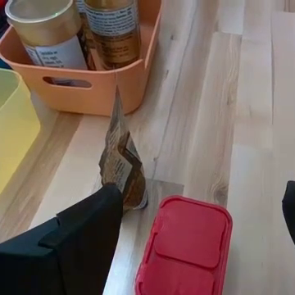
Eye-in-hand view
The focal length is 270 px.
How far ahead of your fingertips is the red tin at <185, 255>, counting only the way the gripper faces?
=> Still 1.1 in.
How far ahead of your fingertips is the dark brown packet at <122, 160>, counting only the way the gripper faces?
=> Still 3.9 in.
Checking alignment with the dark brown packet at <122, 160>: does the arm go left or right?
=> Easy: left.
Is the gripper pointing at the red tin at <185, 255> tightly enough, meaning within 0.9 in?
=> No.
